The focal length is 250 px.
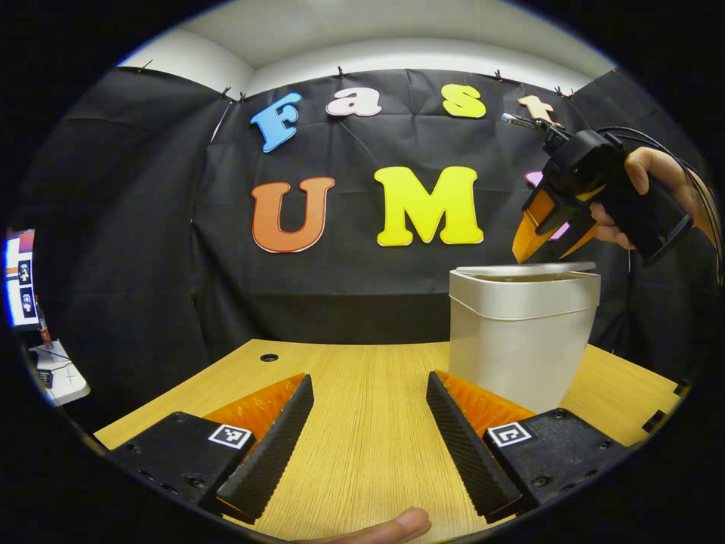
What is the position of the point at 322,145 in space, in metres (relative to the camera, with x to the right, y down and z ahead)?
(-0.157, -0.540, 0.786)

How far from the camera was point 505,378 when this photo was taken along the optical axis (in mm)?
240

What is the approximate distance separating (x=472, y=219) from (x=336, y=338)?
634mm

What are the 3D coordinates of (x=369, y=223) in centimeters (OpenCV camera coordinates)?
(2.2, -17.8, 76.2)

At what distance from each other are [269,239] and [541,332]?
79.6cm

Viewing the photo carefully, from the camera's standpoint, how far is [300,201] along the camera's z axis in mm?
780

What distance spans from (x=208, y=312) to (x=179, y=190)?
0.535 metres

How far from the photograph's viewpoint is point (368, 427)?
316 mm

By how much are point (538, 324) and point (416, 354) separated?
1.421 ft

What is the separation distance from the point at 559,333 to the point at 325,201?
0.758 meters

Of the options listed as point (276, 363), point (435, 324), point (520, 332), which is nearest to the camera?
point (520, 332)

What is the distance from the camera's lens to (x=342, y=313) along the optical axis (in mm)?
749

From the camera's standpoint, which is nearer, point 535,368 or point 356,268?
point 535,368

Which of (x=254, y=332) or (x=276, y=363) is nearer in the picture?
(x=276, y=363)

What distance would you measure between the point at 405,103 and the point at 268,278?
96.5 cm

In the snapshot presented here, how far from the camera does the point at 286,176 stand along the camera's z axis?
78.7 centimetres

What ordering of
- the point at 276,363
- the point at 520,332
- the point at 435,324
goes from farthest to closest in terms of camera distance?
the point at 435,324
the point at 276,363
the point at 520,332

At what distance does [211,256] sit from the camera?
0.764 m

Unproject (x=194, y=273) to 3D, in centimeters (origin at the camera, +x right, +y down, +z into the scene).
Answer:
(-63.0, 0.4, 74.6)

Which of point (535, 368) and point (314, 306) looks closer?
point (535, 368)

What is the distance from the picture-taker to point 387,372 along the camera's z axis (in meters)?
0.512

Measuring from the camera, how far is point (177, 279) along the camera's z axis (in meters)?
0.676

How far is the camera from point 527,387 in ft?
0.778
